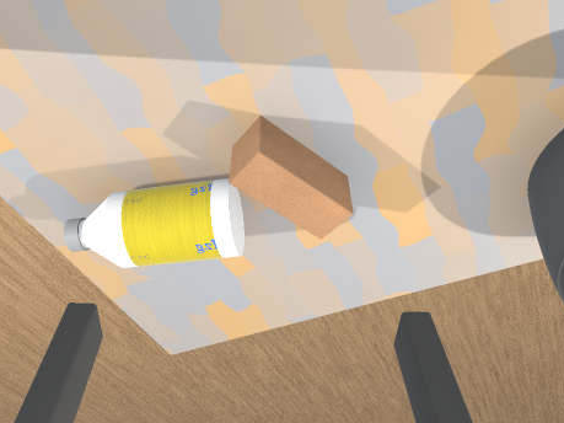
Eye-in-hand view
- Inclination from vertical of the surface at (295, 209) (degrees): 90
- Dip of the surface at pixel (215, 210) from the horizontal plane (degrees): 54
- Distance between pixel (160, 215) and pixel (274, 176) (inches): 4
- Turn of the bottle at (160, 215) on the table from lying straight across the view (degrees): 8
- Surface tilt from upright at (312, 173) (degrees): 0
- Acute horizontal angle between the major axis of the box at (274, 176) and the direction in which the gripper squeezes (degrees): 36
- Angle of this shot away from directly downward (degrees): 42
